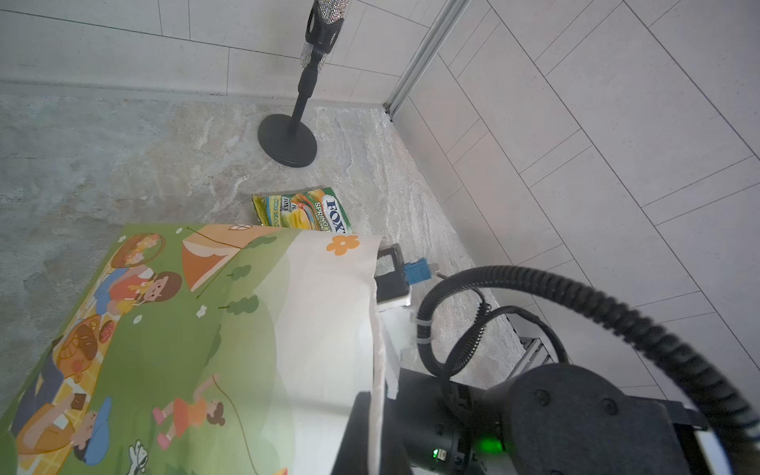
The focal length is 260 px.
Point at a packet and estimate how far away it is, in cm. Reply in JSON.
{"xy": [310, 210], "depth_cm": 46.2}
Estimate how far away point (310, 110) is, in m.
0.584
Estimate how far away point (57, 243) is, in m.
0.295
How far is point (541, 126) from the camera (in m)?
0.557
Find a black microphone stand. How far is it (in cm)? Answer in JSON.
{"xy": [286, 137], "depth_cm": 50.9}
